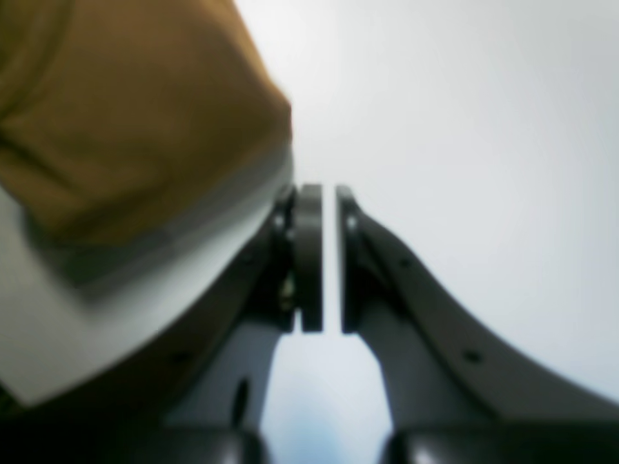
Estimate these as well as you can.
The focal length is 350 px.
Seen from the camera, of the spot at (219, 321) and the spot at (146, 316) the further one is the spot at (146, 316).
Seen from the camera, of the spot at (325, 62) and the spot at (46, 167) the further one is the spot at (325, 62).
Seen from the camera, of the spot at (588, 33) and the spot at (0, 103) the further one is the spot at (588, 33).
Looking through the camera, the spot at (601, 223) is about 25.8 cm away.
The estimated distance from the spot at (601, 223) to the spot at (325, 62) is 23.8 cm.
